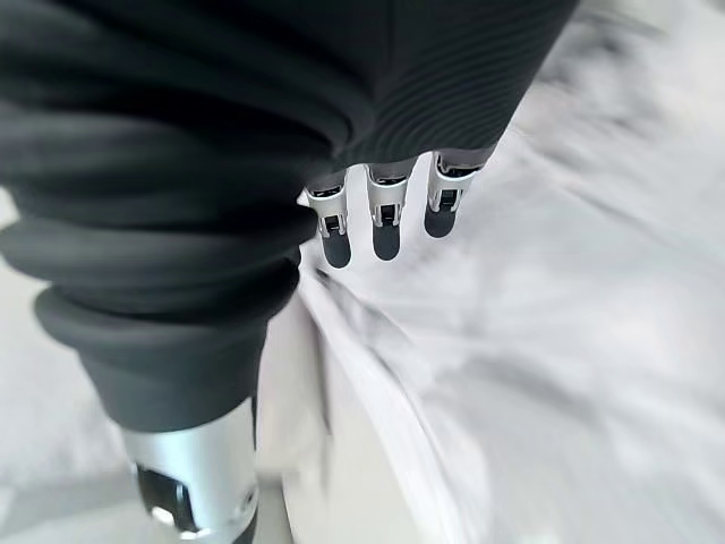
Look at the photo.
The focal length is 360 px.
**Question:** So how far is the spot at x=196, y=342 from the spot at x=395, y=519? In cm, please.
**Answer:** Estimated: 38.6 cm.

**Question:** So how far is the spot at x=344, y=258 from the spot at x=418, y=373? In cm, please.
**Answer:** Estimated: 20.7 cm.

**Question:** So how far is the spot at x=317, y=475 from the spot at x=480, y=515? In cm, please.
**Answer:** Estimated: 22.3 cm.

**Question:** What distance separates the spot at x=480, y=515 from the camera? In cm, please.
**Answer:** 30.8 cm.

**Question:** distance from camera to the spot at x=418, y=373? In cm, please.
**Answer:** Approximately 36.0 cm.

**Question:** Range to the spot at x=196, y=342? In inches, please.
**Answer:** It's 2.4 in away.

